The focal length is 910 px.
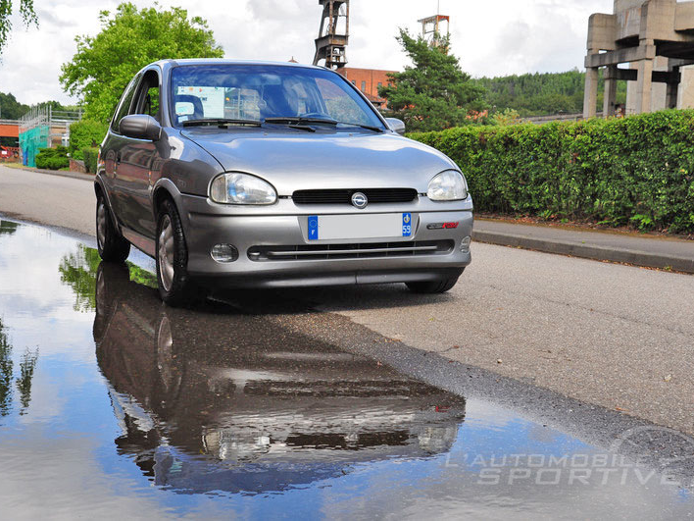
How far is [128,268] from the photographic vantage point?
27.5 feet

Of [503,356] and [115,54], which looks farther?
[115,54]

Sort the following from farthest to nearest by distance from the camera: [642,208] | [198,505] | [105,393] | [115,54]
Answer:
1. [115,54]
2. [642,208]
3. [105,393]
4. [198,505]

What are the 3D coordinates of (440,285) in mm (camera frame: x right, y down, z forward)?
(716, 188, 6984)

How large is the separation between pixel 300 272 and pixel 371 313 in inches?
23.4

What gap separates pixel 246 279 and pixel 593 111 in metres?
42.6

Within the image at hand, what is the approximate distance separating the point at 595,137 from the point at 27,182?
2250 centimetres

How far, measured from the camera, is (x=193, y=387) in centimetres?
411

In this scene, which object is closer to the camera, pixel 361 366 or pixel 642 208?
pixel 361 366

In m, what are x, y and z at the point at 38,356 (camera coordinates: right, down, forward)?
(-1.59, 0.49, 4.70)

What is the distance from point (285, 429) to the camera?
345 cm

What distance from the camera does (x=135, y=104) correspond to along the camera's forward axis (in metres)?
8.05

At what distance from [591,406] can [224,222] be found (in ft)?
9.05

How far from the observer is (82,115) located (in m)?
74.1

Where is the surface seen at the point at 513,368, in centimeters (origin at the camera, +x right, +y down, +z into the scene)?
(84, 55, 462)

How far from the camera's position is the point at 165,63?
7445 mm

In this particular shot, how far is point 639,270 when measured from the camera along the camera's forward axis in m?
9.74

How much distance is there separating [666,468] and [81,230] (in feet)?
34.3

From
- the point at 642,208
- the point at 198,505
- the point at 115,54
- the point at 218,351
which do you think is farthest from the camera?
the point at 115,54

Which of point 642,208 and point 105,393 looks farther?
point 642,208

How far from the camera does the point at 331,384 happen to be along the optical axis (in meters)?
4.19

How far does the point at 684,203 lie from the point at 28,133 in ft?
232

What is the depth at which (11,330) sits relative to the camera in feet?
17.7
